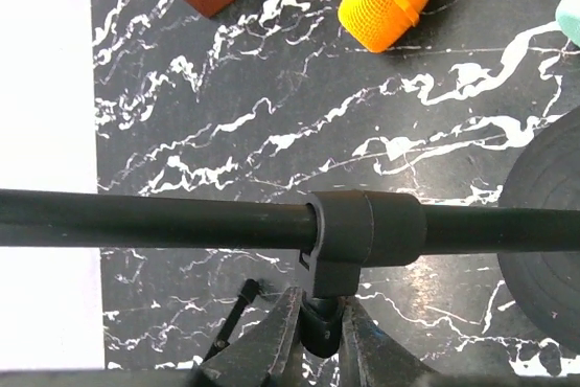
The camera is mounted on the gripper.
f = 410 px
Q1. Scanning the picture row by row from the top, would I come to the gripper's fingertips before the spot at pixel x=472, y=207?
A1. No

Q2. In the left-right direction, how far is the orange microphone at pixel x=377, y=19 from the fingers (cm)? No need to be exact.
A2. 3 centimetres to the right

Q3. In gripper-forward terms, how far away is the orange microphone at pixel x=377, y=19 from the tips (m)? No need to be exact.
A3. Roughly 0.19 metres

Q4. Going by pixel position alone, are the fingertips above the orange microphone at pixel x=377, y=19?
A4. No

